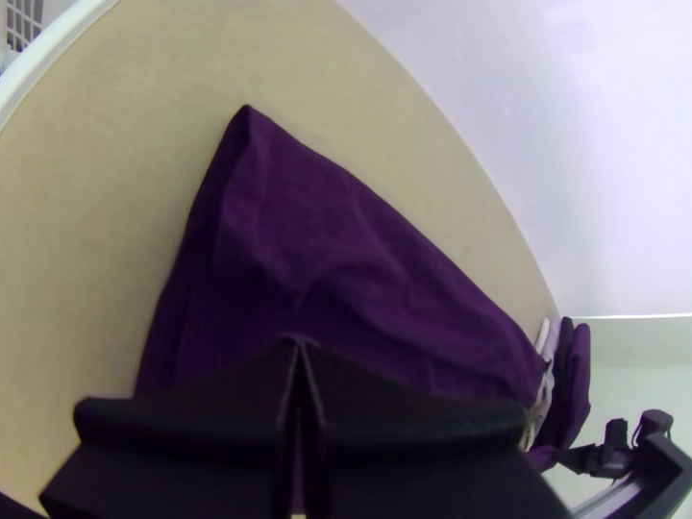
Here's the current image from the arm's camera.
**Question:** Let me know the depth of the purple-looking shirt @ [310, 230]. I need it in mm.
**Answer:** Around 219mm

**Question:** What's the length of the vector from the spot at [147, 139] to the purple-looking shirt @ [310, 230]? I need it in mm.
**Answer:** Around 119mm

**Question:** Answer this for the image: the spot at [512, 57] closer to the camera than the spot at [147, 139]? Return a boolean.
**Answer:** False

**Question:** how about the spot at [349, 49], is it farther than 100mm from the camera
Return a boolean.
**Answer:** True

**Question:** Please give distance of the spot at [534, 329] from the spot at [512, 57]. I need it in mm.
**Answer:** Around 530mm

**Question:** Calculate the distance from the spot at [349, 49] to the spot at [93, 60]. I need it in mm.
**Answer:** Around 234mm

